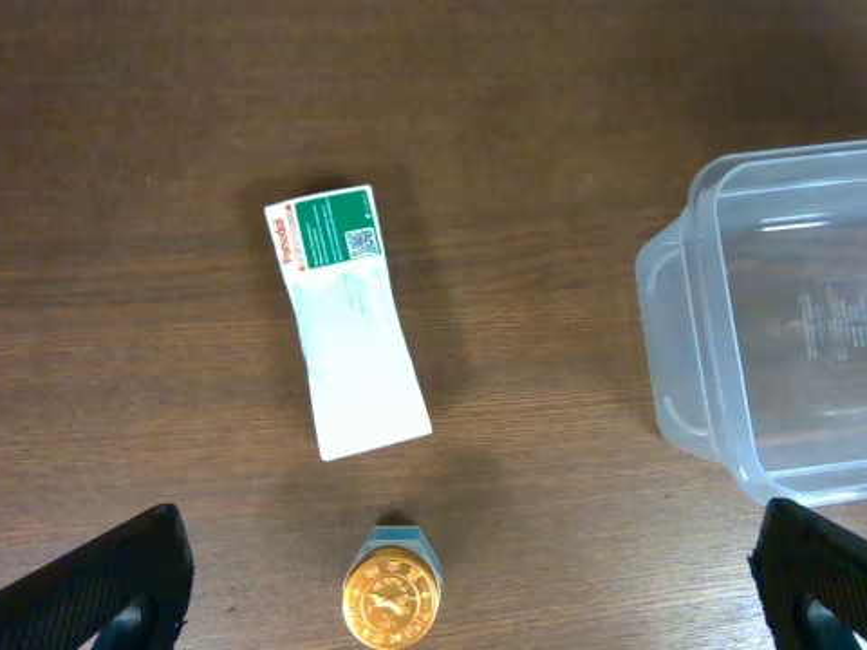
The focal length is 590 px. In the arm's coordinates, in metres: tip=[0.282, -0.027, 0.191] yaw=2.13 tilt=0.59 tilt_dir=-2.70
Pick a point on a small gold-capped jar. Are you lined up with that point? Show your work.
Small gold-capped jar: at (394, 576)
Where the gripper would land: (445, 443)
Error right in the picture ≈ -0.021 m
Error up in the picture ≈ -0.049 m
Picture right, in the arm's axes = (cos(yaw), sin(yaw)) = (cos(2.13), sin(2.13)) = (-0.531, 0.848)
Picture up, in the arm's axes = (-sin(yaw), cos(yaw)) = (-0.848, -0.531)
Move = error right * picture right + error up * picture up = -0.021 * (-0.531, 0.848) + (-0.049) * (-0.848, -0.531) = (0.053, 0.008) m
Goal = tip + move = (0.282, -0.027) + (0.053, 0.008) = (0.335, -0.019) m
Distance to move = sqrt(0.053^2 + 0.008^2) = 0.054 m
Lined up (within 0.02 m)? 0.054 >= 0.02, so no
